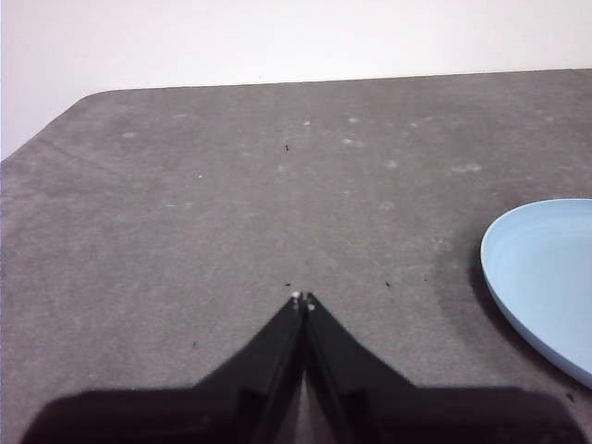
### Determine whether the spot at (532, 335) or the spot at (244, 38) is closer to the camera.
The spot at (532, 335).

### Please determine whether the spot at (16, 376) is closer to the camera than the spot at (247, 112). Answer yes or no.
Yes.

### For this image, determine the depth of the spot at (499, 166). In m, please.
~0.461 m.

